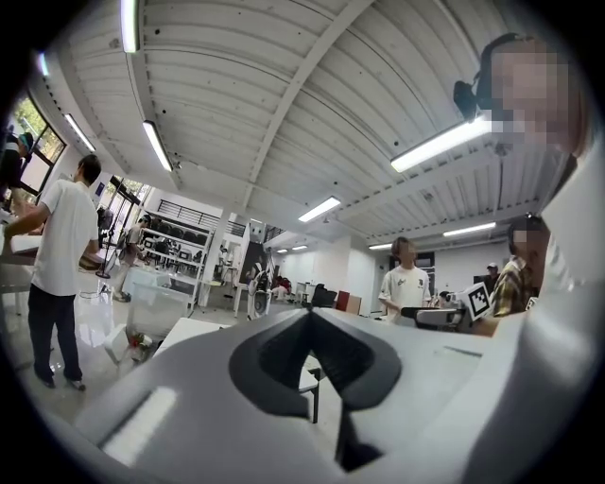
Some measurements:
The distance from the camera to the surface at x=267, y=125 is 58.2 inches.
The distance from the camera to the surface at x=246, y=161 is 84.8 inches.
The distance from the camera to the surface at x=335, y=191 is 102.8 inches.
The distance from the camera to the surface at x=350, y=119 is 49.3 inches.
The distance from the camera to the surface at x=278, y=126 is 51.1 inches.
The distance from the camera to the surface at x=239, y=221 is 315.0 inches.
